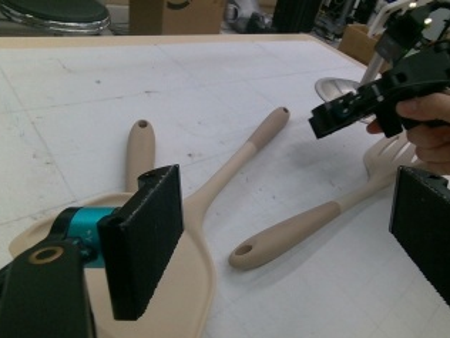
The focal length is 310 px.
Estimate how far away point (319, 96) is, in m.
0.477
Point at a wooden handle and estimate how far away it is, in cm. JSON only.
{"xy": [271, 243], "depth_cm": 22.2}
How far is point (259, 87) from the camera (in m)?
0.445
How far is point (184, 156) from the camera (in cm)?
28.9
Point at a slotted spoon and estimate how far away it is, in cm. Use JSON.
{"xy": [390, 153], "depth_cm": 36.1}
